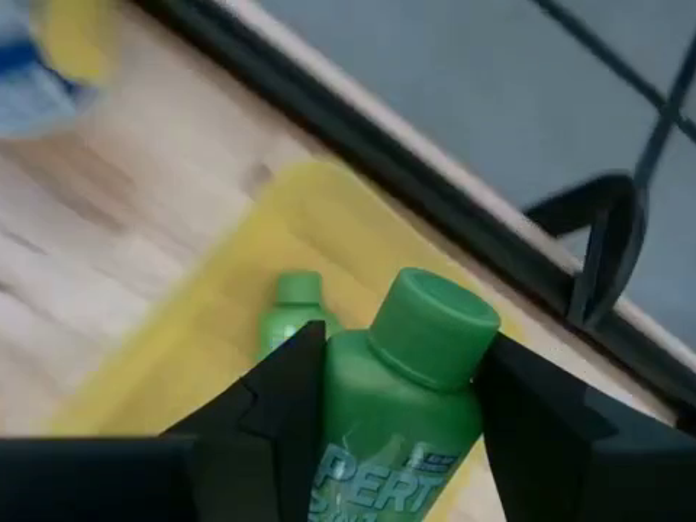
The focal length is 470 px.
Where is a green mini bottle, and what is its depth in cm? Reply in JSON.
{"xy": [400, 413], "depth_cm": 8.1}
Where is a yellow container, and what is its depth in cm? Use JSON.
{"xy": [319, 225], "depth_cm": 23.3}
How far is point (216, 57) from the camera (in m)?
0.24
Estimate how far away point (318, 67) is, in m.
0.25
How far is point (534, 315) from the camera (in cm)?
27.2
